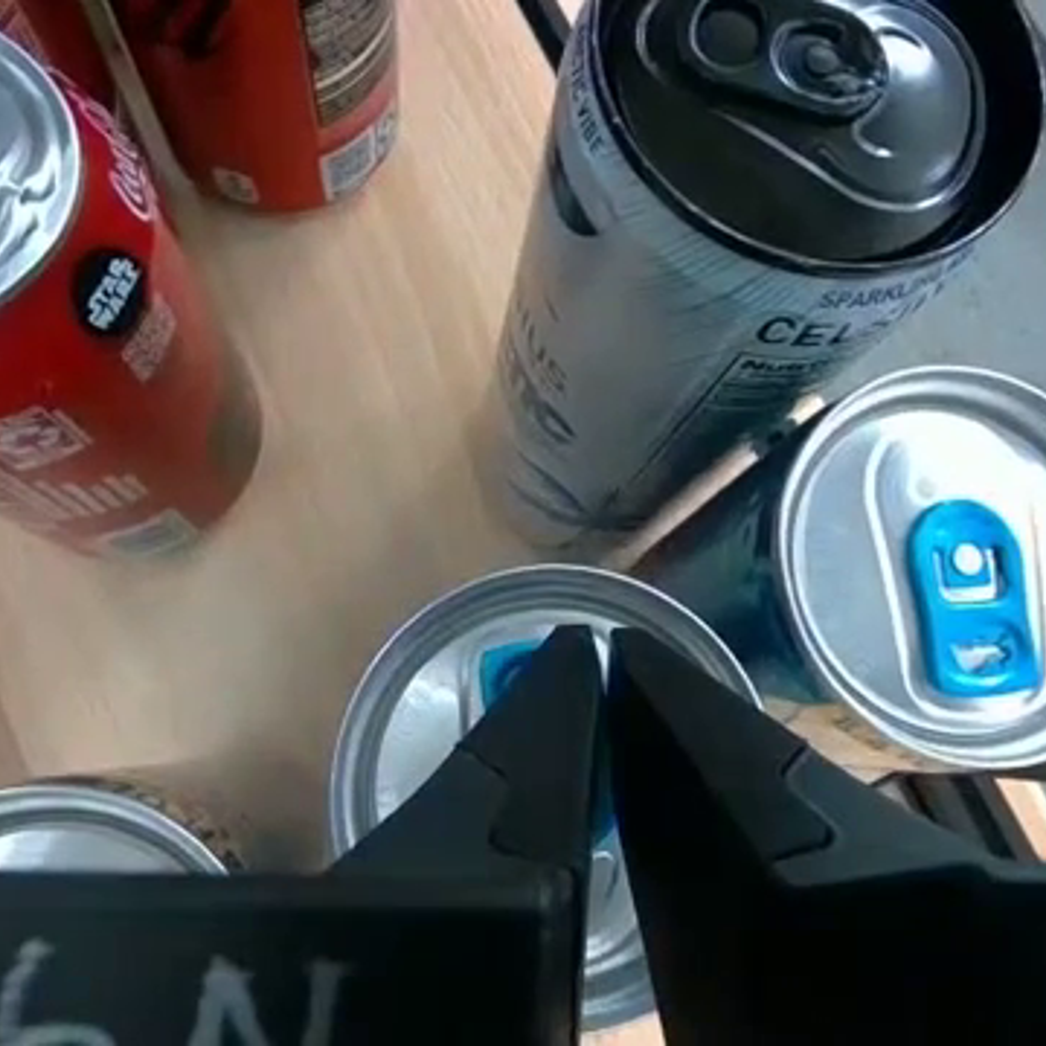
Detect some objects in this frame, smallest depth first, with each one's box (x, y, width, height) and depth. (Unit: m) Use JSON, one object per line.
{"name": "silver energy drink can", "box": [488, 0, 555, 555], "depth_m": 0.101}
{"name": "silver energy drink can", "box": [328, 567, 430, 464], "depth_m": 0.108}
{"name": "red soda can", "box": [110, 0, 288, 212], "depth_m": 0.216}

